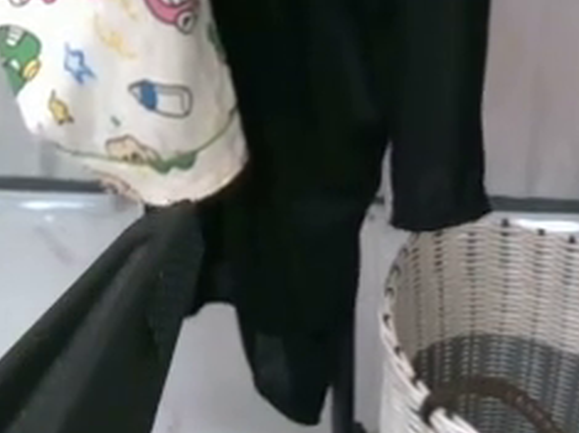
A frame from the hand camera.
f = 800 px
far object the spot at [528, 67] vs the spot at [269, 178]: the spot at [528, 67]
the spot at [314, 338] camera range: 738 mm
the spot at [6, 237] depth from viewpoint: 1543 mm
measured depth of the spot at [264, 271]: 691 mm
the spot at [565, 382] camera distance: 859 mm
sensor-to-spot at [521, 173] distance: 1573 mm
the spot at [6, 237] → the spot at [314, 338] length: 961 mm
